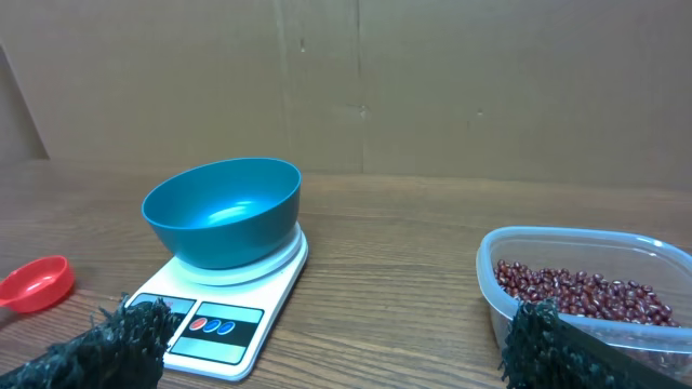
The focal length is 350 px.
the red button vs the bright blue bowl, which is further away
I'd go with the bright blue bowl.
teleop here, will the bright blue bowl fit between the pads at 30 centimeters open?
Yes
